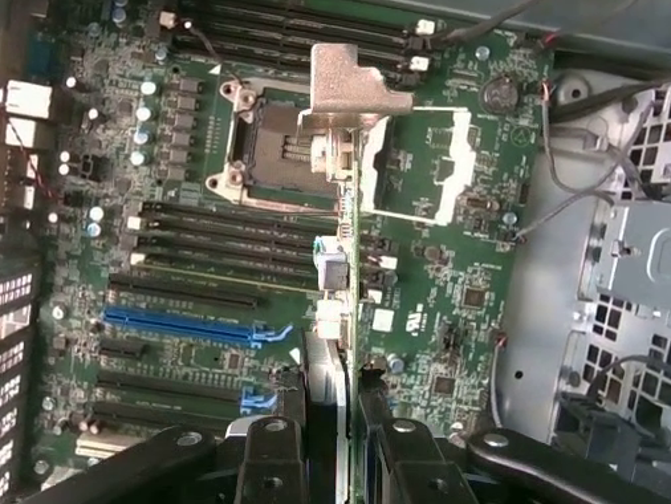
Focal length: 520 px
<question>Can you estimate how far the surface at 529,312 is from the surface at 496,414? (Unit: mm) Reply in plain English.</question>
<answer>Straight-line distance, the surface at 496,414 to the surface at 529,312: 70mm.</answer>
<question>From the camera, how far is the surface at 421,165? (Unit: mm) Reply in plain English.</question>
<answer>The depth of the surface at 421,165 is 320mm.</answer>
<question>How far away does the surface at 435,451 sit from the point where this was shot? (Unit: mm) Reply in plain English.</question>
<answer>The distance between the lens and the surface at 435,451 is 101mm.</answer>
<question>Which is further off, the surface at 496,414 or the surface at 159,456? Reply in plain English.</question>
<answer>For the surface at 496,414 versus the surface at 159,456, the deeper object is the surface at 496,414.</answer>
<question>How much distance separates the camera from the surface at 560,8? (Unit: mm) Reply in plain English.</question>
<answer>The range from the camera to the surface at 560,8 is 279mm.</answer>
